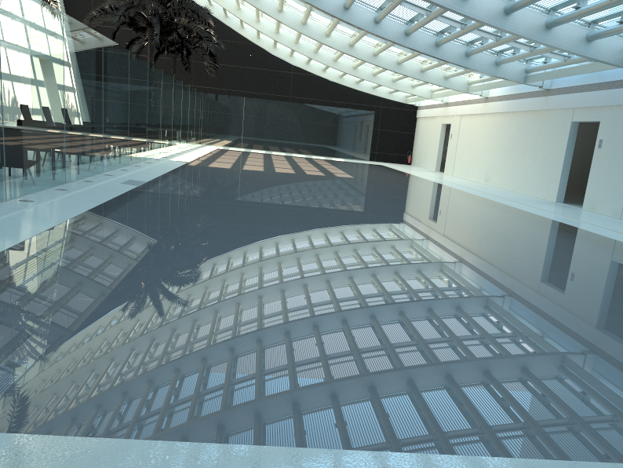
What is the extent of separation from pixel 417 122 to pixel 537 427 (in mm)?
37833

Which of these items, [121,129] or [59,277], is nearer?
[59,277]

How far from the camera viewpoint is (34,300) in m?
4.77

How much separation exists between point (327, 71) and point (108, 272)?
34.5 meters

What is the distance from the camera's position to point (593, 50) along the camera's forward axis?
1553 centimetres

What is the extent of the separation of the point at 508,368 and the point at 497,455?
1.35m

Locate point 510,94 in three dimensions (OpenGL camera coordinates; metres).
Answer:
(7.06, 4.85, -25.23)

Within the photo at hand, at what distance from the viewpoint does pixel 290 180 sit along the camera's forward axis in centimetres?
1874

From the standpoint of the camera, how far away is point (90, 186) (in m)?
12.1

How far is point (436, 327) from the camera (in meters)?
5.06

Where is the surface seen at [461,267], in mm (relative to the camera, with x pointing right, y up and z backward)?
(1711, -378, -7793)

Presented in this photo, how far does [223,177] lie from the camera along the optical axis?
17.7 metres

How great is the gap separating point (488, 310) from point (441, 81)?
2293cm

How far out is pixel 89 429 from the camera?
9.31 ft

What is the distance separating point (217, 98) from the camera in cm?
3817

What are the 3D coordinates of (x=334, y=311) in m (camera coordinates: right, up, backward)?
(0.18, -0.59, -5.24)

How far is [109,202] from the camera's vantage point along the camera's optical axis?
1051cm

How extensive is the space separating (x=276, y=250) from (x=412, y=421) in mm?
4665

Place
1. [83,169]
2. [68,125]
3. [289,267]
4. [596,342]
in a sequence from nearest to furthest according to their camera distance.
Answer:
[596,342] → [289,267] → [68,125] → [83,169]

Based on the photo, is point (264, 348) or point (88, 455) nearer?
point (88, 455)

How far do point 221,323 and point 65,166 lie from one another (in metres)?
8.33

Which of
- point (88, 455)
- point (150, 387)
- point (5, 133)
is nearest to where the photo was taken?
point (88, 455)

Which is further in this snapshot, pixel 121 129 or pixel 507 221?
pixel 121 129
